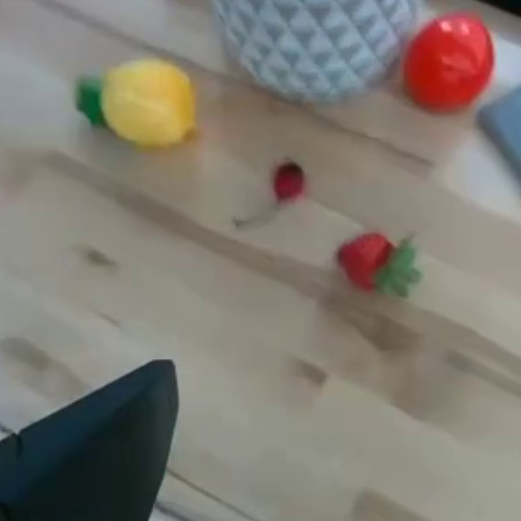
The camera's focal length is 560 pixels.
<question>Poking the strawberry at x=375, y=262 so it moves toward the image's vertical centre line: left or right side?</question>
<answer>right</answer>
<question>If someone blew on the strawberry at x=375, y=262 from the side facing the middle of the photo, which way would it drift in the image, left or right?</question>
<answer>right</answer>
